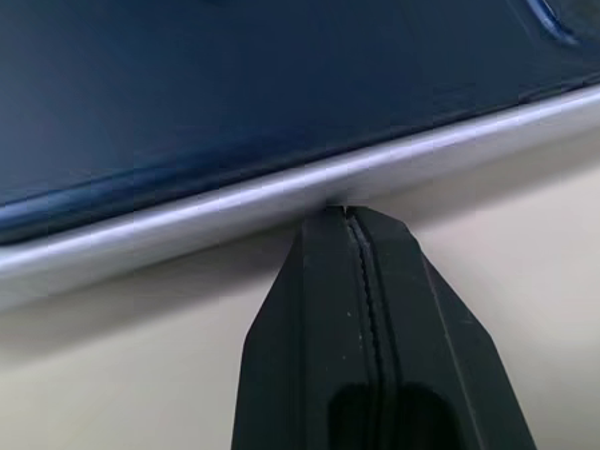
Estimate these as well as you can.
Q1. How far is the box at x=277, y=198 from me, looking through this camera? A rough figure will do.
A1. Approximately 86 mm

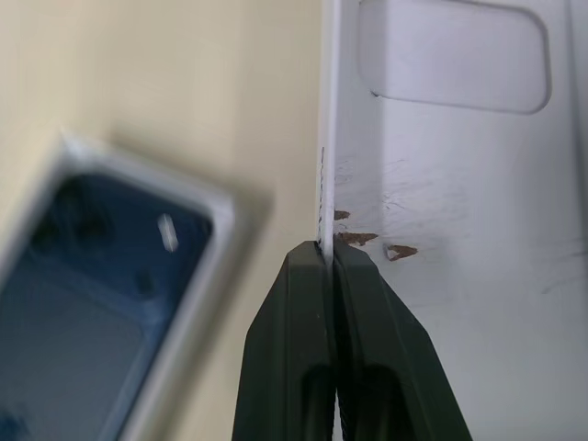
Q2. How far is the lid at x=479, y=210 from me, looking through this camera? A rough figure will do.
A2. Approximately 125 mm

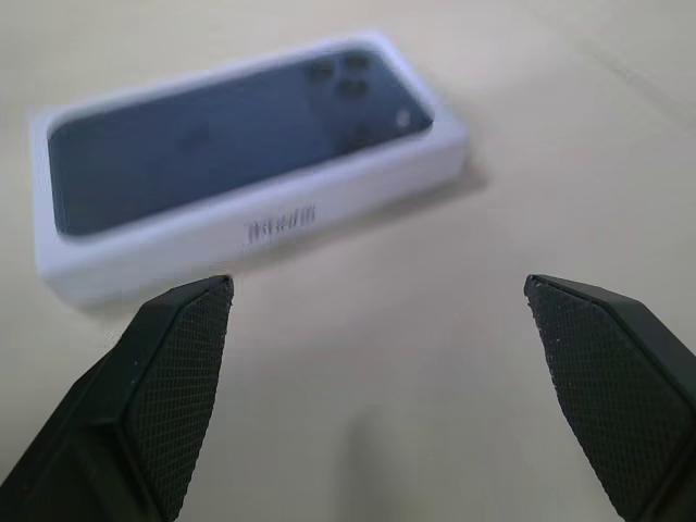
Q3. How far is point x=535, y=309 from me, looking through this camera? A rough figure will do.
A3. Approximately 99 mm

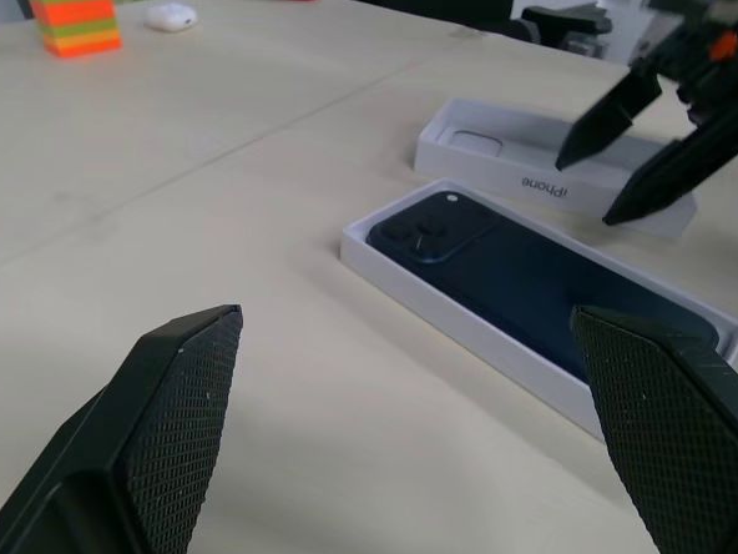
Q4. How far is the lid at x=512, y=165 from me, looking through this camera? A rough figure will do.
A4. Approximately 314 mm

